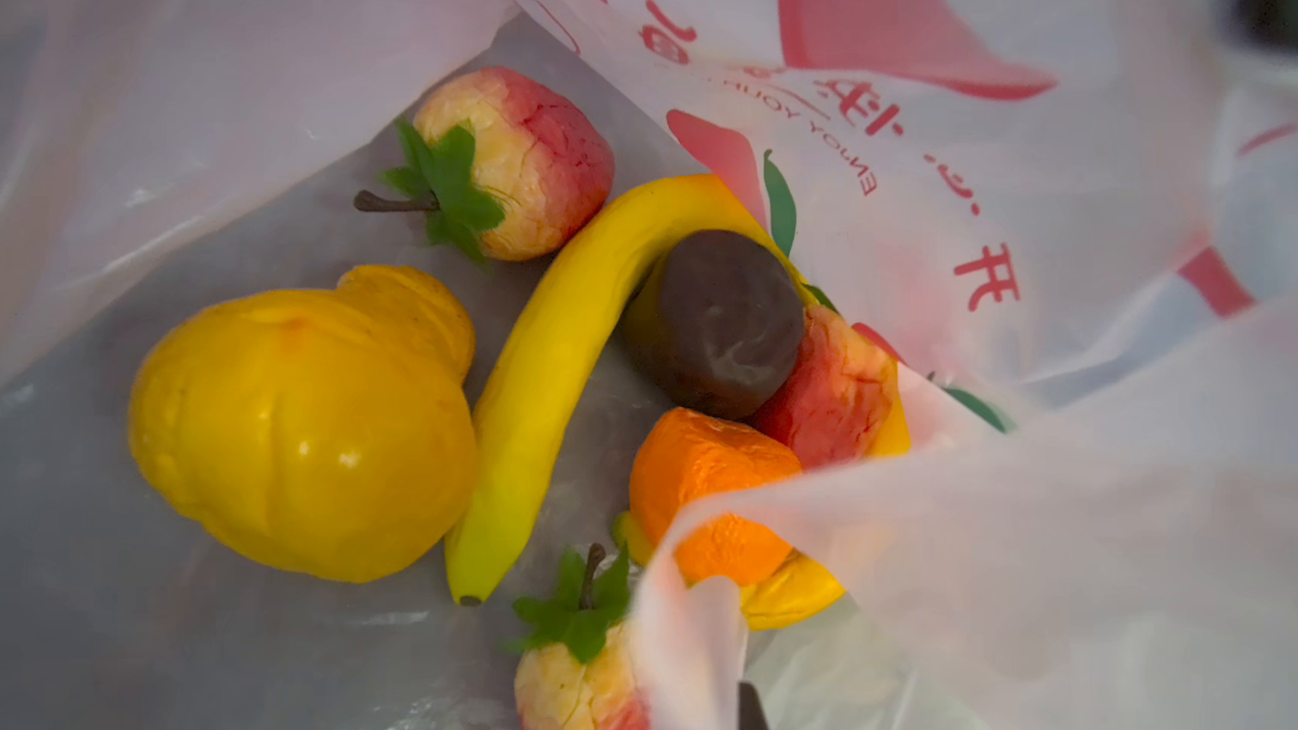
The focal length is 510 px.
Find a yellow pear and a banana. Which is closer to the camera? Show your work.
Yellow pear: at (304, 437), depth: about 9.3 cm
Banana: at (541, 388), depth: about 15.1 cm
Comparison: 9.3 < 15.1
Answer: yellow pear
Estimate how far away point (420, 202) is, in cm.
16.4
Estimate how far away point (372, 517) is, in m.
0.103
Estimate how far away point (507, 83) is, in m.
0.153
